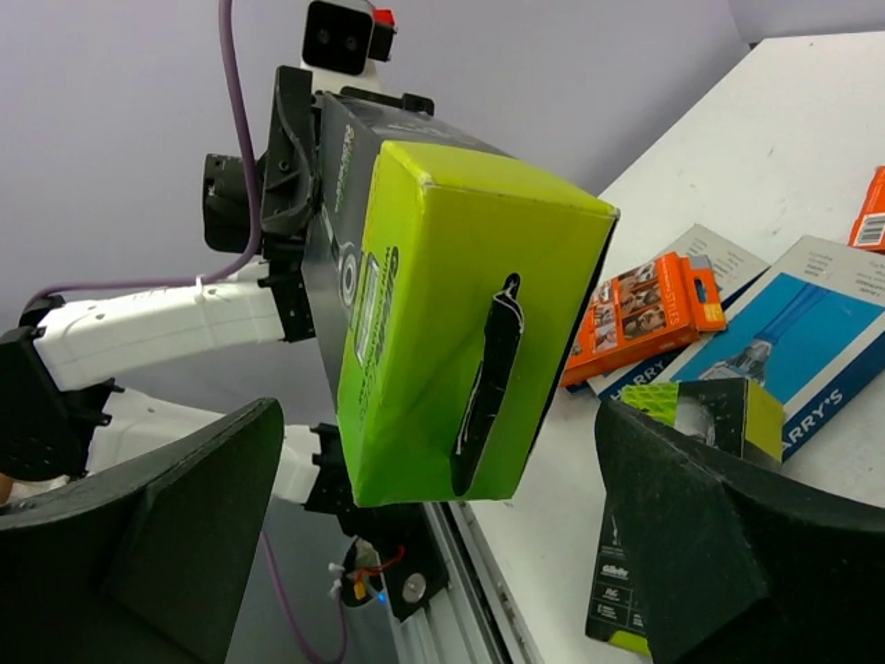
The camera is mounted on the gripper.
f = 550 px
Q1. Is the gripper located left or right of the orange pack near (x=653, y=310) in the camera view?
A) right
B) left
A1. B)

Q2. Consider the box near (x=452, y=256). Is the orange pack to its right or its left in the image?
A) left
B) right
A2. B)

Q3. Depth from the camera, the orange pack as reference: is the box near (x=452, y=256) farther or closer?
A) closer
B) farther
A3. A)

